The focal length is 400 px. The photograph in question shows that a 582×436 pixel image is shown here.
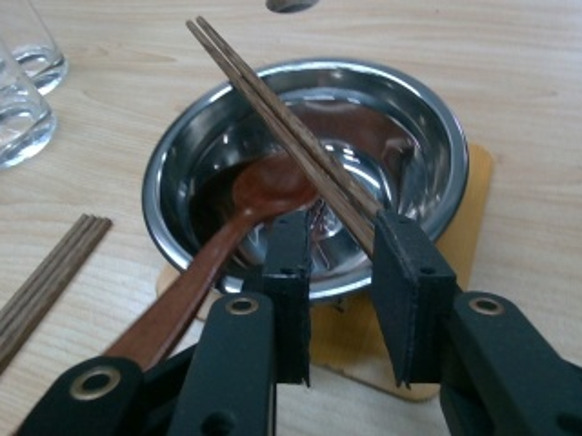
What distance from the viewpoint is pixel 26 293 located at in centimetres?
20.7

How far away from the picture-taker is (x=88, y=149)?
0.897 feet

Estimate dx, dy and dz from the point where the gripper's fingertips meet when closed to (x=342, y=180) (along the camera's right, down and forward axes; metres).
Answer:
(0.004, -0.019, 0.024)

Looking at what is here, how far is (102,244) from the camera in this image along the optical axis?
22.2 cm

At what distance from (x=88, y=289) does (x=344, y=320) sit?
132mm

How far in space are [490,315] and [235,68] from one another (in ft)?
0.574

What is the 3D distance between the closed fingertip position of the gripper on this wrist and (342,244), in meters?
0.071

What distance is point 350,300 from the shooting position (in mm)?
174

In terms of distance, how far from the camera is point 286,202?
7.24 inches

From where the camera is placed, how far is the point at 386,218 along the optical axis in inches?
3.75

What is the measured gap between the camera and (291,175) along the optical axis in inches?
7.75

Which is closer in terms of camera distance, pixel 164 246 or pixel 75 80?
pixel 164 246

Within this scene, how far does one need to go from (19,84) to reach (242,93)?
17.1 centimetres

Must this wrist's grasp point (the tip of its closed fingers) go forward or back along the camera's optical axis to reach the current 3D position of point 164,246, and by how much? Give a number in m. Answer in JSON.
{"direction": "forward", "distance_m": 0.039}

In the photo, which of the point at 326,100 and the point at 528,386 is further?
the point at 326,100

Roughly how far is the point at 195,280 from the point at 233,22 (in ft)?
0.944

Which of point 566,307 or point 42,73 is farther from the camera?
point 42,73

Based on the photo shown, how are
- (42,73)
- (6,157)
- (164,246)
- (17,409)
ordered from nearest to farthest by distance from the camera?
(164,246), (17,409), (6,157), (42,73)

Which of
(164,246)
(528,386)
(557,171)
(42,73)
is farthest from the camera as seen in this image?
(42,73)

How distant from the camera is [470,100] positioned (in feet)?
0.787

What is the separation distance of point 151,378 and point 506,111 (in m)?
0.241

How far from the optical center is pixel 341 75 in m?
0.199

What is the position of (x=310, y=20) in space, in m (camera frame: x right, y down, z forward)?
(0.016, -0.163, 0.325)

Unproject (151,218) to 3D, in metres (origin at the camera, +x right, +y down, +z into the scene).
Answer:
(-0.055, 0.000, 0.159)

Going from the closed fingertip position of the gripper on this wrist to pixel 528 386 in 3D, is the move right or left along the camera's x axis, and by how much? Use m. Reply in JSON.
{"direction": "right", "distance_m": 0.018}

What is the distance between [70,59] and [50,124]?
0.100m

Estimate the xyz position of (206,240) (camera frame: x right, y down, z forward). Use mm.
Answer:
(-36, 10, 170)
